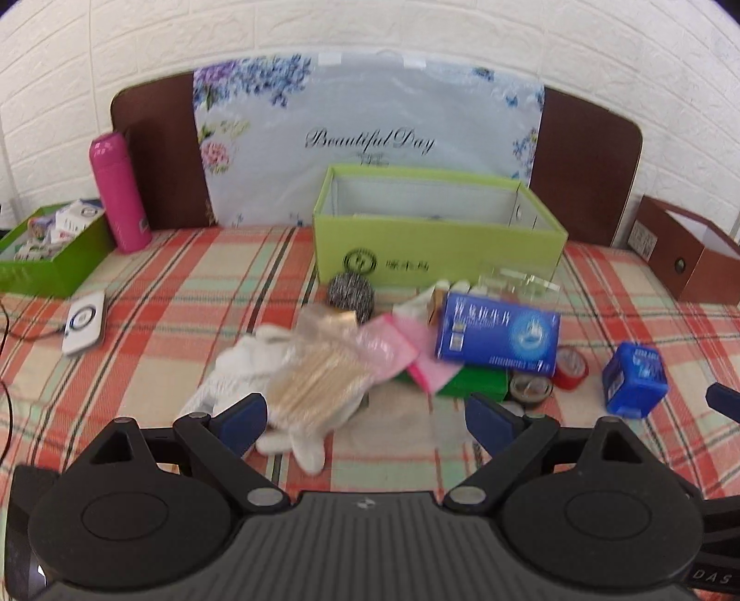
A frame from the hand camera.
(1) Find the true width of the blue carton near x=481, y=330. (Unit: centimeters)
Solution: about 5.5 centimeters
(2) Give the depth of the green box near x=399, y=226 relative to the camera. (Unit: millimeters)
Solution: about 331 millimeters
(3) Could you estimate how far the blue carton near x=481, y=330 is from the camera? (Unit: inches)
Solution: about 10.7 inches
